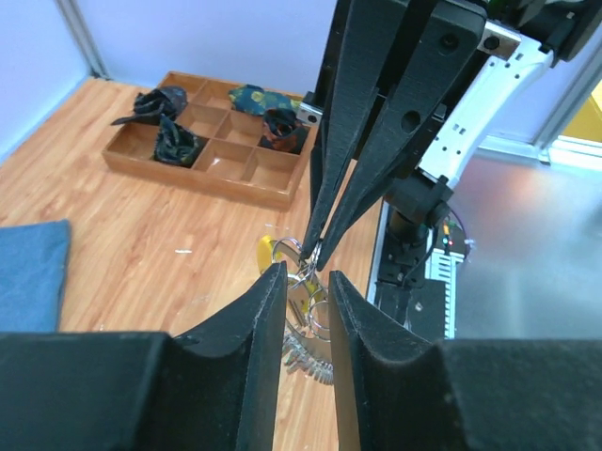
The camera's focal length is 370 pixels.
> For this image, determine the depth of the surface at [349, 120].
165 mm
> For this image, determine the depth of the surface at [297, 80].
792 mm
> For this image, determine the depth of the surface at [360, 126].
166 mm
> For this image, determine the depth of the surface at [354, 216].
197 mm
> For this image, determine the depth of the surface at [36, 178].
666 mm
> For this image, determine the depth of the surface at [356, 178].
169 mm
